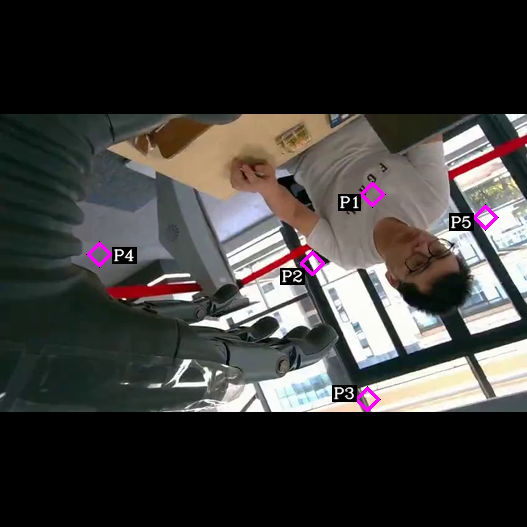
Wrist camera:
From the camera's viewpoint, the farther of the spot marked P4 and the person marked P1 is the spot marked P4.
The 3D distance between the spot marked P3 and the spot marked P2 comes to 1.98 m.
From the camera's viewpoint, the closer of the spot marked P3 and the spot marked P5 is the spot marked P5.
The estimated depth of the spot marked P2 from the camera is 3.73 m.
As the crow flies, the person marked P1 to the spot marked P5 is 2.92 m.
